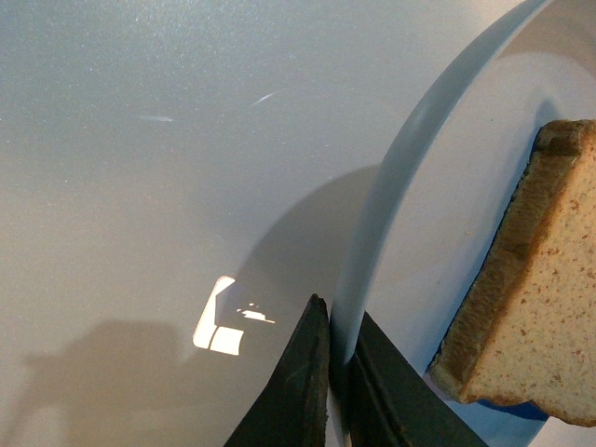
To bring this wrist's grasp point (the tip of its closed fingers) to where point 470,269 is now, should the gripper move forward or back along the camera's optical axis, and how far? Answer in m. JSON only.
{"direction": "forward", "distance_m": 0.038}

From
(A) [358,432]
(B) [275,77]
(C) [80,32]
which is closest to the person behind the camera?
(A) [358,432]

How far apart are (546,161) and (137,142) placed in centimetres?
19.3

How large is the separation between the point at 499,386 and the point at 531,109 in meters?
0.100

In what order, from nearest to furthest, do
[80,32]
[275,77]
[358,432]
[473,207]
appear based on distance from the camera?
[358,432] < [473,207] < [80,32] < [275,77]

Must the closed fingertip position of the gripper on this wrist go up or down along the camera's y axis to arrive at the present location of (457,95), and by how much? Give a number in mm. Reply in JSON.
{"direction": "up", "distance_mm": 49}

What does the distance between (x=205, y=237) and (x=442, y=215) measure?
0.146m

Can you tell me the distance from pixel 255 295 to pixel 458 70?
0.615 feet

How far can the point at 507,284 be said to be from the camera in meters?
0.127

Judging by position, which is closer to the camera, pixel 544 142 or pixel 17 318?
pixel 544 142

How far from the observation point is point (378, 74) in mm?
249

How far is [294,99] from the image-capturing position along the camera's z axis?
0.229 meters

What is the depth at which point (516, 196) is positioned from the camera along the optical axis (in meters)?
0.136

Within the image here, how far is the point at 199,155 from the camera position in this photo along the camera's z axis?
0.215 m

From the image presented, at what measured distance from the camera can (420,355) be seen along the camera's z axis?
0.464 feet

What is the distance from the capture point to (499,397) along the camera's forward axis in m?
0.135

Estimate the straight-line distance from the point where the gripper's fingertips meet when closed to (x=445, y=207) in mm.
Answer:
53

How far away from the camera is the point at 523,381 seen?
13.7cm

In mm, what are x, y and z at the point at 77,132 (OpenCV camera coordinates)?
(-116, -50, 194)

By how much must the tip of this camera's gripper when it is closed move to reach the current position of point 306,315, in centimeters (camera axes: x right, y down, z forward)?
(-0.7, -0.1, -1.4)

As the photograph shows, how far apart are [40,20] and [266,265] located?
0.579 feet

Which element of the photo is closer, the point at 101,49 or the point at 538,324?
the point at 538,324

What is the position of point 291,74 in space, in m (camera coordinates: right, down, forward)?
(-0.004, -0.094, 0.227)

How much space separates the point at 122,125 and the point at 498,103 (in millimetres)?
180

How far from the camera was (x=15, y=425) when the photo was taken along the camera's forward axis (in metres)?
0.200

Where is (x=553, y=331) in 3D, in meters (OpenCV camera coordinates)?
(0.093, 0.037, 0.134)
